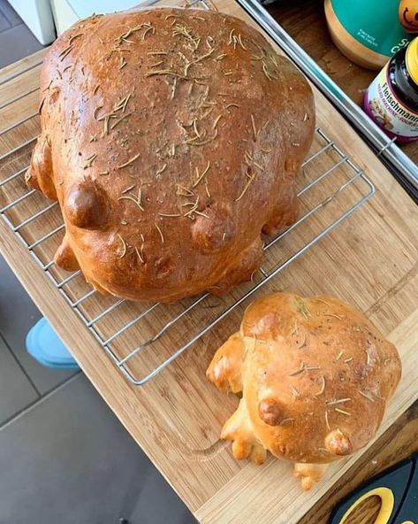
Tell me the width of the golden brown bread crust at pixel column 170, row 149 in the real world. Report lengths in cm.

25.9 centimetres

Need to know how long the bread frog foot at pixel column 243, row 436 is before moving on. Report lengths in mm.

52 millimetres

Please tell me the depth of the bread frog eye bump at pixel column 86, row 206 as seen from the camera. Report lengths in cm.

75.4 centimetres

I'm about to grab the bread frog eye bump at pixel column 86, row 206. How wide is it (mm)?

42 millimetres

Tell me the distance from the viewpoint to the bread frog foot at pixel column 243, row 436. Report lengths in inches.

32.5 inches

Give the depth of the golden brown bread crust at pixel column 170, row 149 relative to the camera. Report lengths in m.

0.772 metres

